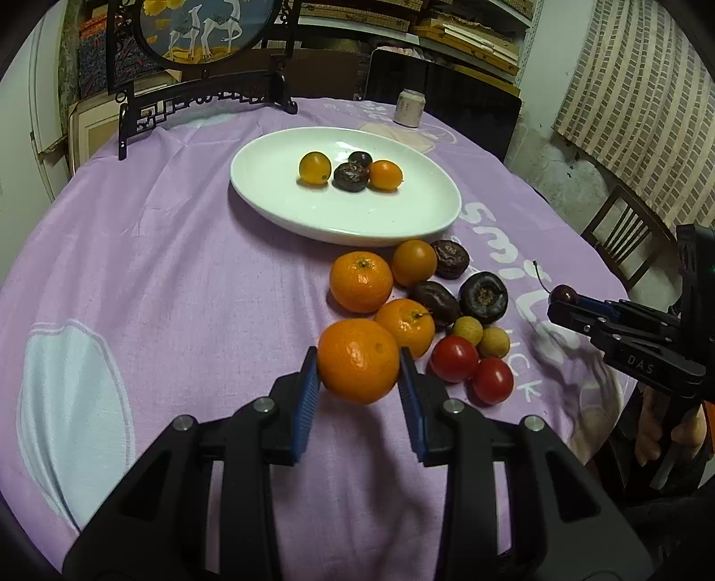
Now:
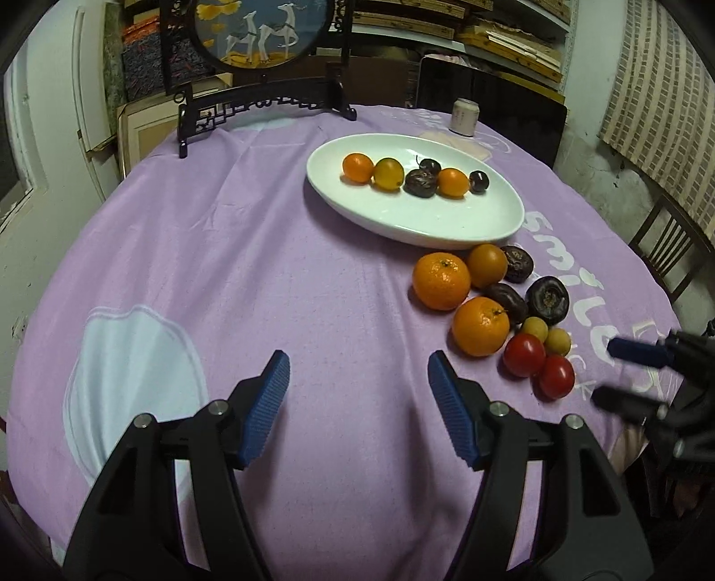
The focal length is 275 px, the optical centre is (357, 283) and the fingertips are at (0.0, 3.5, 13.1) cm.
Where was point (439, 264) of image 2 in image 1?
[356, 264]
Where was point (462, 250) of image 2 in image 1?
[389, 246]
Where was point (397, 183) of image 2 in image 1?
[323, 177]
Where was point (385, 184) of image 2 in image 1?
[311, 179]
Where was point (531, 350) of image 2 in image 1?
[460, 354]
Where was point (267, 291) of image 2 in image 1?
[183, 299]
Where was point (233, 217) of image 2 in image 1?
[160, 221]
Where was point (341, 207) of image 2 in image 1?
[257, 206]
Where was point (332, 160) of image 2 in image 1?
[256, 157]
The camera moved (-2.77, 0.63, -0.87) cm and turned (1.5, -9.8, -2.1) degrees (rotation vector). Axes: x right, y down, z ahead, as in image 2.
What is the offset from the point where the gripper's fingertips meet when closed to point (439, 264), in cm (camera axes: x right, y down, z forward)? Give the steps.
In image 1: (356, 264)
Lens distortion: too large to triangulate
Depth by eye: about 18.8 cm
Right of the camera: about 5.8 cm
Down from the camera: about -1.4 cm
From the fingertips = (right, down, depth) - fingertips = (5.8, -1.4, 18.8) - (0.0, 3.5, 13.1) = (5.8, -4.9, 5.7) cm
Would the fingertips close on that exact spot? no
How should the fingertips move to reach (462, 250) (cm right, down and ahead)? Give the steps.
In image 1: (389, 246)
Lens distortion: too large to triangulate
Depth by eye: about 22.2 cm
Right of the camera: about 8.9 cm
Down from the camera: about -2.9 cm
From the fingertips = (right, down, depth) - fingertips = (8.9, -2.9, 22.2) - (0.0, 3.5, 13.1) = (8.9, -6.4, 9.1) cm
Would the fingertips close on that exact spot? no
